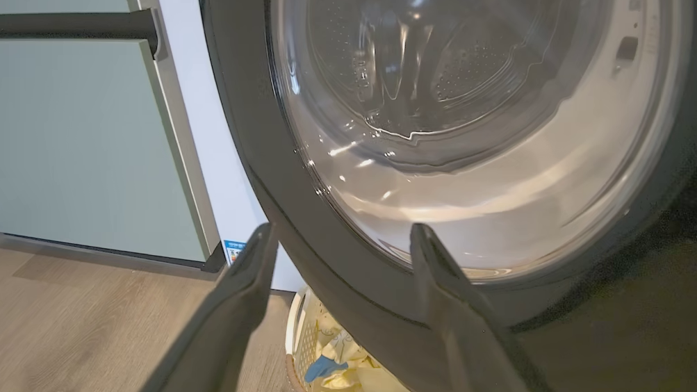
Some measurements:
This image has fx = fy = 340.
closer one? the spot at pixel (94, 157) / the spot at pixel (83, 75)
The spot at pixel (83, 75)
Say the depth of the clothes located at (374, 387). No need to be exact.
43 centimeters
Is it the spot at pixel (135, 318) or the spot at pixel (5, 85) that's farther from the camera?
The spot at pixel (135, 318)
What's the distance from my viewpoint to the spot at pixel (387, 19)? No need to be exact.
34 centimeters
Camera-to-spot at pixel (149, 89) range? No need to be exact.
41 centimeters
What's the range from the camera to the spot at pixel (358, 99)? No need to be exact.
40 centimeters
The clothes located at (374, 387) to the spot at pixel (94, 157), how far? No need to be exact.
51 centimeters
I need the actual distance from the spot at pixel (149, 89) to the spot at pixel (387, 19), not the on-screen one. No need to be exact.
29 centimeters
